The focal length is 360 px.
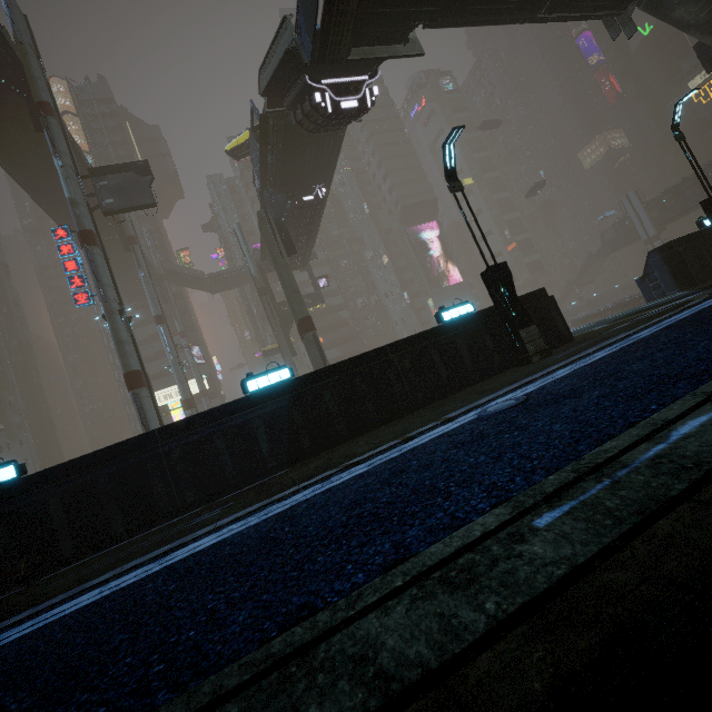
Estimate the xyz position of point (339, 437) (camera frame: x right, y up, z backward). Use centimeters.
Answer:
(-40, -203, -886)

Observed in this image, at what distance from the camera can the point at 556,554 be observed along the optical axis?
5.06 ft

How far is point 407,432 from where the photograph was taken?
6582 mm

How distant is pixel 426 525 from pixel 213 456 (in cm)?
695

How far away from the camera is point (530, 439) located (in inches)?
126

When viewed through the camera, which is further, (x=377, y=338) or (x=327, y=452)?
(x=377, y=338)

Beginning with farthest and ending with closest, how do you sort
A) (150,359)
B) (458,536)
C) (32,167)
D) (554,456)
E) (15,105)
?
(150,359)
(32,167)
(15,105)
(554,456)
(458,536)

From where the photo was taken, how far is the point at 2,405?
174 ft

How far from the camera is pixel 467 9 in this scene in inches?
583

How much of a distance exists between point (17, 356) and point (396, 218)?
72875 millimetres

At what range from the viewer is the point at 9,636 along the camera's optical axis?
369 cm

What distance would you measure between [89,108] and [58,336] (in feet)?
151

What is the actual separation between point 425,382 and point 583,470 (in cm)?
759

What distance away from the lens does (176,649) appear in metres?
2.02

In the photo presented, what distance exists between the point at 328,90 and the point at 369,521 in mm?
19004

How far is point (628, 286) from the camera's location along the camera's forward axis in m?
71.3

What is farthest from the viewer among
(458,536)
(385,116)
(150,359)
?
(385,116)

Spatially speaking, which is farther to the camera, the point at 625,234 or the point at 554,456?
the point at 625,234

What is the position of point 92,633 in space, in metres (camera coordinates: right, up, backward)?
(-2.07, -2.19, -2.80)

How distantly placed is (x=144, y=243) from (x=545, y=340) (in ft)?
213

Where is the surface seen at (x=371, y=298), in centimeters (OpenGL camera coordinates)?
(286, 1089, -6769)

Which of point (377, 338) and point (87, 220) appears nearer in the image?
point (87, 220)

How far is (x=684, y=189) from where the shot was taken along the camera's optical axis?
5584 cm
